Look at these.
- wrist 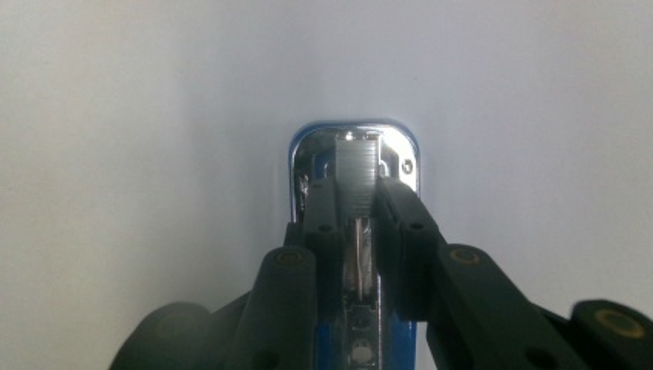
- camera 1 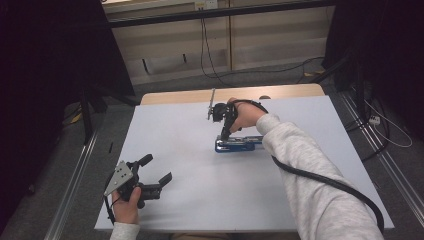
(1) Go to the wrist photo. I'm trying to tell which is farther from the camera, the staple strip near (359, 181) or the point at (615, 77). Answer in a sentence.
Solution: The point at (615, 77) sits farther back.
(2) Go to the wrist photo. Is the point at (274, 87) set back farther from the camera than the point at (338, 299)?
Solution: yep
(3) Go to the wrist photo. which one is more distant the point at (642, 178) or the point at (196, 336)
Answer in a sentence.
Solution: I think the point at (642, 178).
